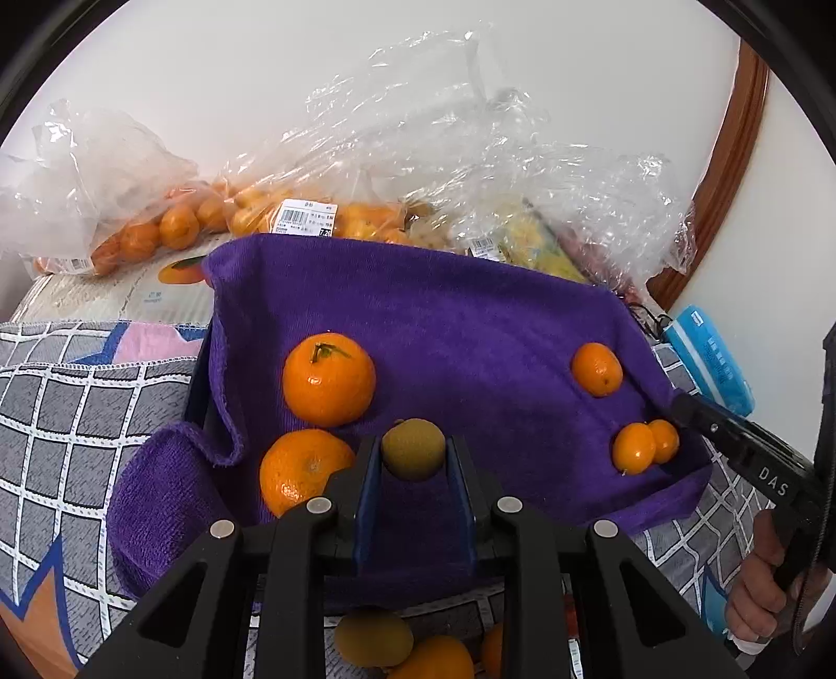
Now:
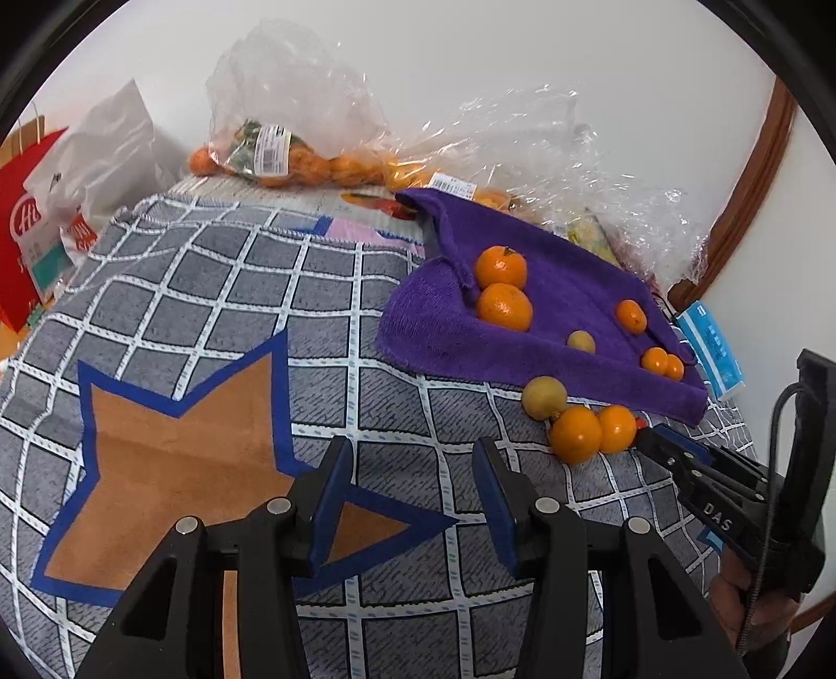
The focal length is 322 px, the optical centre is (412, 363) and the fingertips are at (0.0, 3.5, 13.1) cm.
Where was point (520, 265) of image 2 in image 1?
[351, 372]
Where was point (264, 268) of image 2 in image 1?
[50, 434]
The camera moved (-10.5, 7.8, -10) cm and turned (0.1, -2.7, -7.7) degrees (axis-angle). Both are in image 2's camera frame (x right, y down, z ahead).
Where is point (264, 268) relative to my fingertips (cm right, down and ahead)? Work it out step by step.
Match in image 1: (50, 434)
Lens distortion: too large to triangulate
Depth by eye ≈ 19.6 cm
Right of the camera ≈ -10.1 cm
Down from the camera ≈ -6.5 cm
From the fingertips = (right, down, depth) - fingertips = (-10.1, -6.5, 19.6) - (0.0, 3.5, 13.1) = (-10.1, -10.0, 6.5) cm
Is that point where the fingertips would close? no
